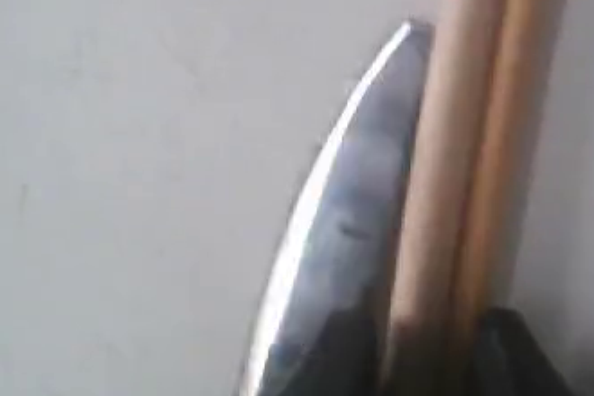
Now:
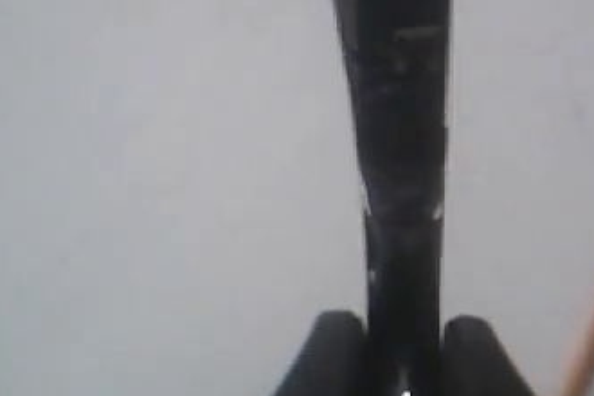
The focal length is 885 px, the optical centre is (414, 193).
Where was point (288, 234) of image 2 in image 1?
out of view
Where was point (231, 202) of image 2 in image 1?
out of view
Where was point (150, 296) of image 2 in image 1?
out of view
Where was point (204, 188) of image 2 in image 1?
out of view
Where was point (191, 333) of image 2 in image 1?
out of view
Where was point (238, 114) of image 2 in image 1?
out of view
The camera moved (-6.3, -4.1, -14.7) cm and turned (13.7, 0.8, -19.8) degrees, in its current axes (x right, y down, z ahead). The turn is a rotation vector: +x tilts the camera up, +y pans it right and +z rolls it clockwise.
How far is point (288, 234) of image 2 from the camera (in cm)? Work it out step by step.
Same point in image 1: out of view, so can't triangulate
Depth by eye ≈ 30.2 cm
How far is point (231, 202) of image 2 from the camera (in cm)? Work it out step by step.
Same point in image 1: out of view, so can't triangulate
Depth by eye ≈ 30.7 cm
